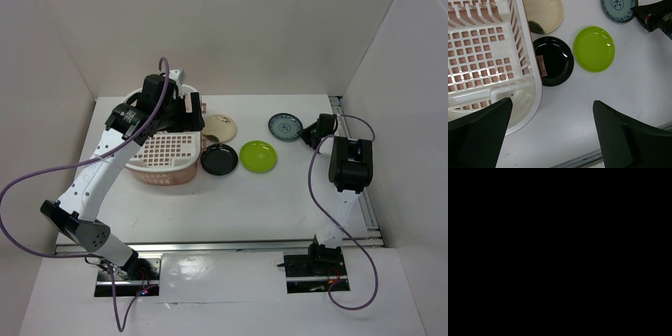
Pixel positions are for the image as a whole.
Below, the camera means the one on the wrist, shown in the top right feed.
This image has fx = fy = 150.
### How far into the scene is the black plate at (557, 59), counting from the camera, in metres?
Around 0.464 metres.

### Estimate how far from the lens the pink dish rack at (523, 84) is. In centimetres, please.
It's 34.2 centimetres away.

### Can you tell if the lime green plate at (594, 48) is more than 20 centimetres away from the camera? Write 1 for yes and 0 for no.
1

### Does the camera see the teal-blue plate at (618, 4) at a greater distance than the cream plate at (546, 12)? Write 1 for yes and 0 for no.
1

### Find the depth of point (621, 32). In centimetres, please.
The depth is 54.3 centimetres.

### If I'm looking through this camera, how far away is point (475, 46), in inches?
Maybe 15.6 inches.

